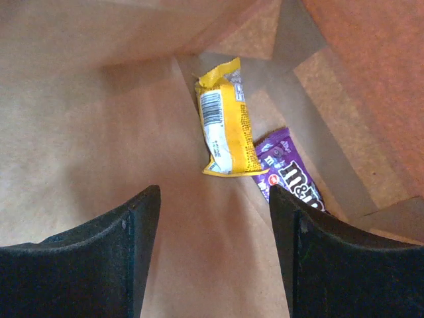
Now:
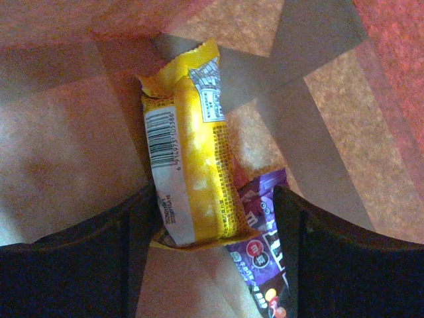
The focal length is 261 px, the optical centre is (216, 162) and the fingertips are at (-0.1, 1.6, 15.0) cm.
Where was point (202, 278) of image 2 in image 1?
[239, 193]
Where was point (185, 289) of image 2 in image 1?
[229, 197]
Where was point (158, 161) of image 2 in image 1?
[210, 120]
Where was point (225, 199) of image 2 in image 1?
[248, 147]
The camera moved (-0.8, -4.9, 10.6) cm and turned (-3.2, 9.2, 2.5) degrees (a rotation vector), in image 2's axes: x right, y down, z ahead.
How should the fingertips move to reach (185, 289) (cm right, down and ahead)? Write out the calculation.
In image 1: (229, 197)
Lens distortion: small
Corrected for the turn = (229, 197) rotated by (3.2, -9.2, -2.5) degrees = (188, 183)
Shift in y = 183 − 289 = -106 px
Pixels from centre = 183 − 162 = 21 px
Depth = (focal length × move down − pixels from centre × move ahead) ÷ shift = (261 × (-4.9) − 21 × 10.6) ÷ (-106) = (-1278.9 − 222.6) ÷ (-106) = -1501.5 ÷ (-106) = 14.2 cm
Right of the camera = (x − centre x) × depth ÷ focal length = (185 − 216) × 14.2 ÷ 261 = -1.7 cm
Down from the camera = (y − centre y) × depth ÷ focal length = (289 − 162) × 14.2 ÷ 261 = 6.9 cm
Offset = (right, down, depth) − fingertips = (-1.7, 6.9, 14.2) − (-0.1, 1.6, 15.0) = (-1.6, 5.3, -0.8) cm
Is that point where the fingertips would close? no
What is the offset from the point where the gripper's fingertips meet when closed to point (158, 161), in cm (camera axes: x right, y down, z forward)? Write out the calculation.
In image 1: (210, 120)
Lens distortion: small
Corrected for the turn = (210, 120) rotated by (3.2, -9.2, -2.5) degrees = (165, 105)
Shift in y = 105 − 161 = -56 px
Pixels from centre = 105 − 162 = -57 px
Depth = (focal length × move down − pixels from centre × move ahead) ÷ shift = (261 × (-4.9) − (-57) × 10.6) ÷ (-56) = (-1278.9 − (-604.2)) ÷ (-56) = -674.7 ÷ (-56) = 12.0 cm
Right of the camera = (x − centre x) × depth ÷ focal length = (158 − 216) × 12.0 ÷ 261 = -2.7 cm
Down from the camera = (y − centre y) × depth ÷ focal length = (161 − 162) × 12.0 ÷ 261 = 0.0 cm
Offset = (right, down, depth) − fingertips = (-2.7, 0.0, 12.0) − (-0.1, 1.6, 15.0) = (-2.6, -1.6, -3.0) cm
Is that point where the fingertips would close? no
